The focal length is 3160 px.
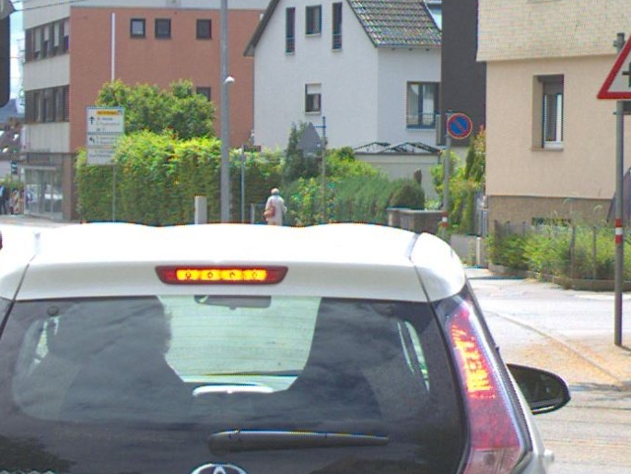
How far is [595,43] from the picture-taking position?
57.2 meters

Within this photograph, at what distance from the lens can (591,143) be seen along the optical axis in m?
57.5

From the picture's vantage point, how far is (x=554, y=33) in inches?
2305

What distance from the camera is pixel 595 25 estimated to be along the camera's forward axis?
57.2 m

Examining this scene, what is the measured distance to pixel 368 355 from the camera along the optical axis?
691 cm

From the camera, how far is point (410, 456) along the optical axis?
268 inches
